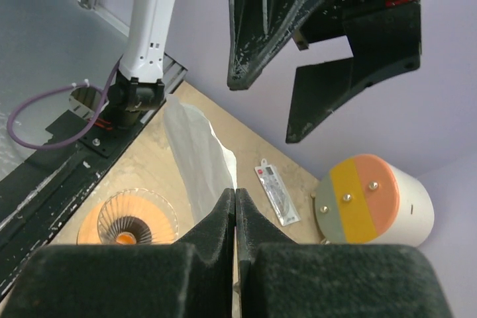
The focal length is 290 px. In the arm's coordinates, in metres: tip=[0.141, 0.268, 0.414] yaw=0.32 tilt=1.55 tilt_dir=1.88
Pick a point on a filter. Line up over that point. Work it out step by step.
Filter: at (138, 221)
Spot straight below the gripper: (88, 314)
Gap right in the picture ≈ 0.012 m
Gap up in the picture ≈ 0.098 m
Picture right, in the arm's axes = (cos(yaw), sin(yaw)) = (cos(0.32), sin(0.32)) = (0.949, 0.315)
Picture up, in the arm's axes = (-sin(yaw), cos(yaw)) = (-0.315, 0.949)
Move = gap right * picture right + gap up * picture up = 0.012 * (0.949, 0.315) + 0.098 * (-0.315, 0.949) = (-0.019, 0.097) m
Goal = tip + move = (0.141, 0.268) + (-0.019, 0.097) = (0.122, 0.365) m
Distance to move = sqrt((-0.019)^2 + 0.097^2) = 0.099 m
Already lined up (within 0.02 m)? 0.099 >= 0.02, so no
